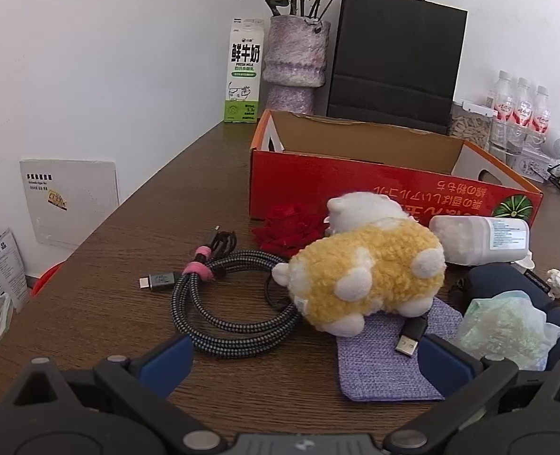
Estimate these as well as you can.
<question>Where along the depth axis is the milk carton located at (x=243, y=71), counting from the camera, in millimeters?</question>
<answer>694</answer>
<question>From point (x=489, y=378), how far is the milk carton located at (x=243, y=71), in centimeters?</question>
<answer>73.4</answer>
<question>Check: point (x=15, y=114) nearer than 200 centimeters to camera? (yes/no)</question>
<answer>Yes.</answer>
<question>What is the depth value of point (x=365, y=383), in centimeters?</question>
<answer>18.0</answer>
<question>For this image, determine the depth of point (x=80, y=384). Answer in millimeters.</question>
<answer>80</answer>
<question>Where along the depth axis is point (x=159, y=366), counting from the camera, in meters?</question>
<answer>0.104</answer>
